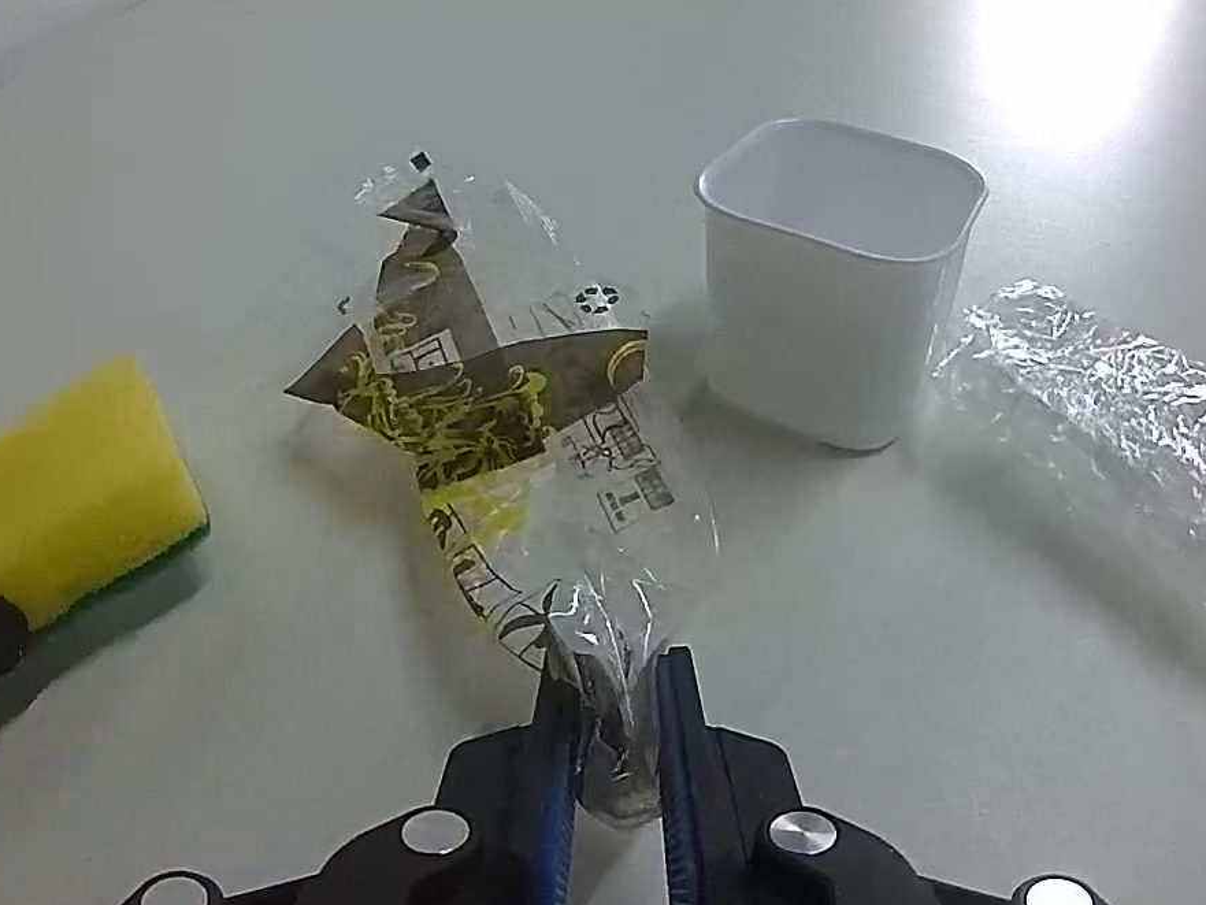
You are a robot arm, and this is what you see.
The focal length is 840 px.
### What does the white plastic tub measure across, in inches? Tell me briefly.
Just about 2.2 inches.

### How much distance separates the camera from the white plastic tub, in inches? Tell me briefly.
7.4 inches from the camera.

